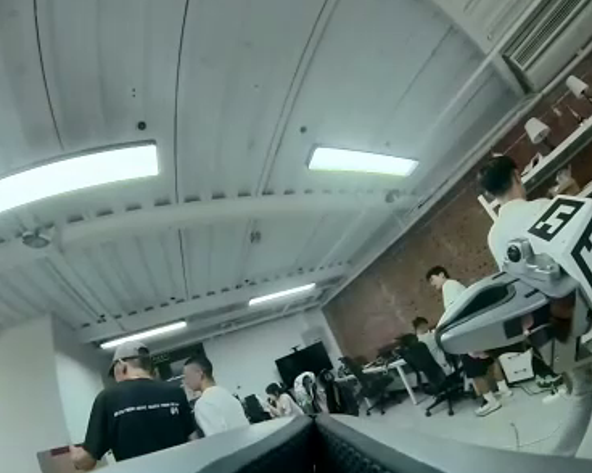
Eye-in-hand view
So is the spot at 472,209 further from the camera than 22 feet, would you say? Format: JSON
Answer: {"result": false}
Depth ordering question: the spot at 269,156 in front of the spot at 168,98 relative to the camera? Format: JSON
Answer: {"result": false}
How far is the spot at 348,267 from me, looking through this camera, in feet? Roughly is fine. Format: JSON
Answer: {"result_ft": 16}
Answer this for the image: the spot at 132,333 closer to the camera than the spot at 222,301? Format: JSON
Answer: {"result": true}
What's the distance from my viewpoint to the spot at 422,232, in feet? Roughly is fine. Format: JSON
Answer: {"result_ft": 12}
